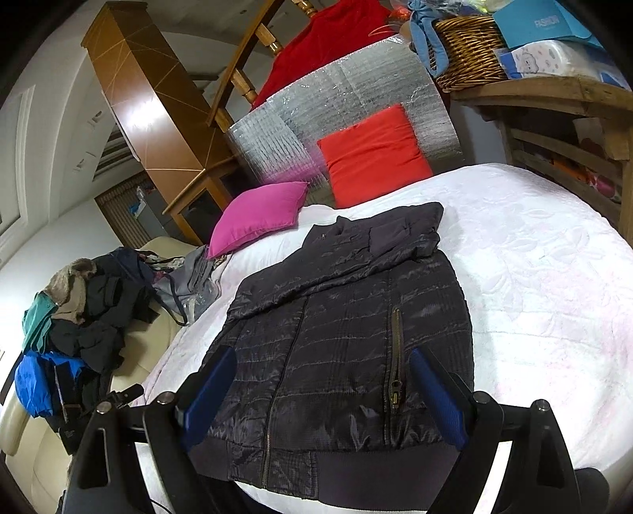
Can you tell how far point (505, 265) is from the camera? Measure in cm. around 28.2 cm
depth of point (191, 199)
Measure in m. around 1.070 m
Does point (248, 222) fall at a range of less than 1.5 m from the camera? yes
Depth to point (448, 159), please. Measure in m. around 0.859 m
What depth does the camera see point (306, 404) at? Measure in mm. around 260 mm
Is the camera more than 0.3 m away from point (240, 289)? yes
